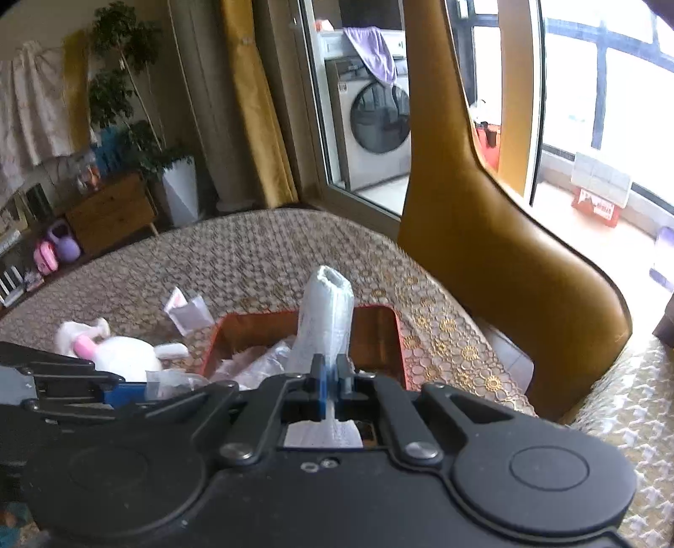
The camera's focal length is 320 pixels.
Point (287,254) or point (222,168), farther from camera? Point (222,168).
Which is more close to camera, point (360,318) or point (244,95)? Point (360,318).
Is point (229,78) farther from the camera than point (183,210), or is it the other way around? Point (183,210).
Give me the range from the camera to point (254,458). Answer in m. Around 0.06 m.
